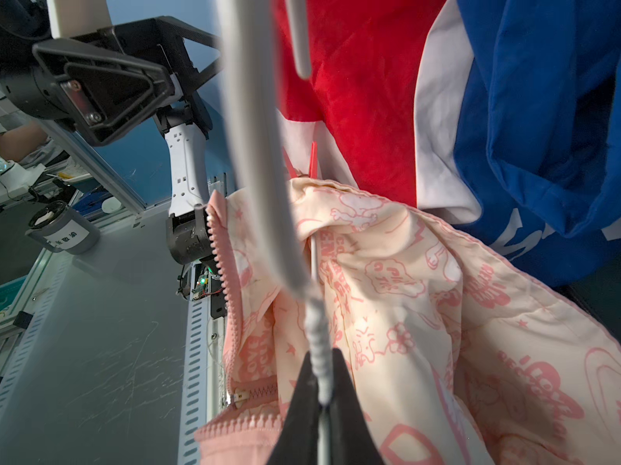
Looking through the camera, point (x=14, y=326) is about 59.6 cm away.
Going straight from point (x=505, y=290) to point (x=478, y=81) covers 16.0 cm.
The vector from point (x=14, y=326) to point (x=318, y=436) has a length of 84.8 cm.
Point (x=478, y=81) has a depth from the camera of 20.9 cm.
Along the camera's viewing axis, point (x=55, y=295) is 65.1 cm out.
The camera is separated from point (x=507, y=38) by 16.1 cm.
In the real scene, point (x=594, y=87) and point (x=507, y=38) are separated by 9.4 cm, point to point.
